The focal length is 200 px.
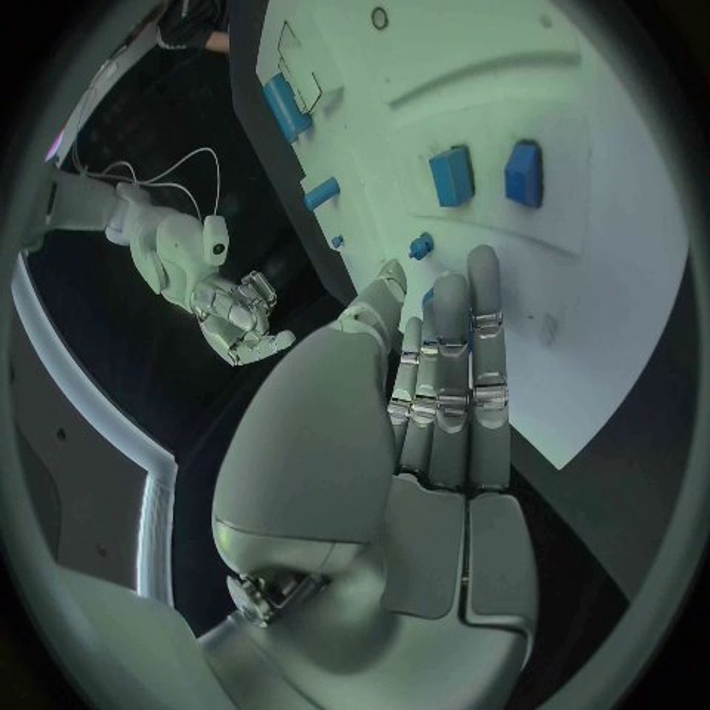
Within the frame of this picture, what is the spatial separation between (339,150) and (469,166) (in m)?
0.151

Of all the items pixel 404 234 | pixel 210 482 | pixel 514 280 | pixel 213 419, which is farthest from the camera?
pixel 213 419

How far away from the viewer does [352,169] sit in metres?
0.171

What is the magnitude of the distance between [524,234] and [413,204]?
0.291ft

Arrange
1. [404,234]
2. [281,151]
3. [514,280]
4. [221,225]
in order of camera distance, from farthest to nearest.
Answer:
1. [281,151]
2. [221,225]
3. [404,234]
4. [514,280]

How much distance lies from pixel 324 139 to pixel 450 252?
17.3 cm

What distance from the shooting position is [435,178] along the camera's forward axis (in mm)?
82

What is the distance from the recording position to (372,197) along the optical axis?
18.1cm

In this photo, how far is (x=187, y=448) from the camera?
89.8 cm

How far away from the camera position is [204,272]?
244 mm

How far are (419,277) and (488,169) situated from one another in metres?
0.131

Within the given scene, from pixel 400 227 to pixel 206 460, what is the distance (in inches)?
47.43

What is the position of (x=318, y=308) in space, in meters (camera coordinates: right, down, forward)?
(-0.186, -0.173, 0.915)

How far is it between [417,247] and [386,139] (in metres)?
0.072

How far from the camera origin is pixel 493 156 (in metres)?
0.063

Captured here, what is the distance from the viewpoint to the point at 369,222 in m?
0.209

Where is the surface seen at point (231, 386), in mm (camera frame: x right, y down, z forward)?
(-741, 148, 1032)

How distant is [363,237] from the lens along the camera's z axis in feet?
0.775

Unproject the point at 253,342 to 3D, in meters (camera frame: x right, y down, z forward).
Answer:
(-0.147, -0.014, 0.260)

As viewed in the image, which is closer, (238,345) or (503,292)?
(503,292)

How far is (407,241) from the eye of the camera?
7.15 inches

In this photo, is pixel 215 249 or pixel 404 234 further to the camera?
pixel 215 249

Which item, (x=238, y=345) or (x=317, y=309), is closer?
(x=238, y=345)
